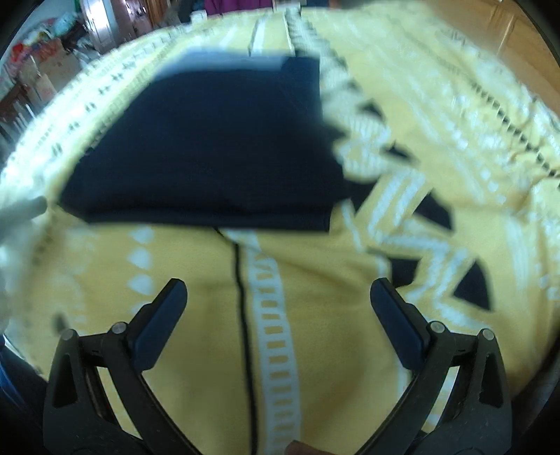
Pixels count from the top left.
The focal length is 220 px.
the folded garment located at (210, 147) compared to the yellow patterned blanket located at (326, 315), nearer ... yellow patterned blanket
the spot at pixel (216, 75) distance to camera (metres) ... 0.19
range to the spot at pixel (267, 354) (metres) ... 0.10
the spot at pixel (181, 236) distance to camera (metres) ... 0.14
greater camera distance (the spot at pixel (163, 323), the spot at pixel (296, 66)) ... spot at pixel (296, 66)
